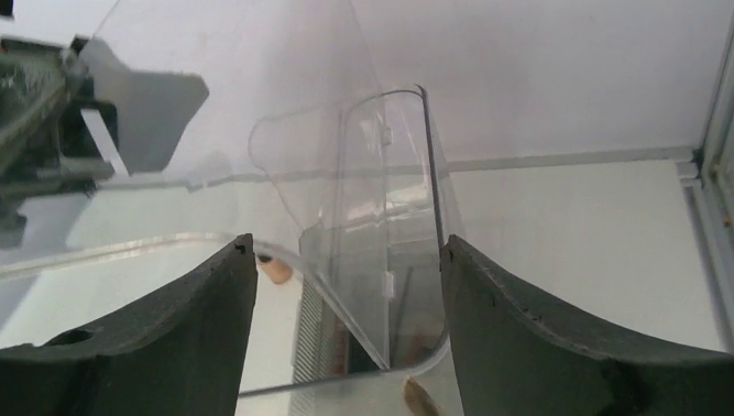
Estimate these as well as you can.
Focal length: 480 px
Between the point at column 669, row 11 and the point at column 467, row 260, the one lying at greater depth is the point at column 669, row 11.
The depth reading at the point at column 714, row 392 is 1.7 inches.
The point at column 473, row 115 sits 27.0 inches from the camera.
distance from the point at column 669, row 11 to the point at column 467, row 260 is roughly 21.7 inches
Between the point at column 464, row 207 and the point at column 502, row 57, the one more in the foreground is the point at column 502, row 57.
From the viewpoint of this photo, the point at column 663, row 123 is 24.9 inches away.
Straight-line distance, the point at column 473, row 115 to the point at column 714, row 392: 26.4 inches.
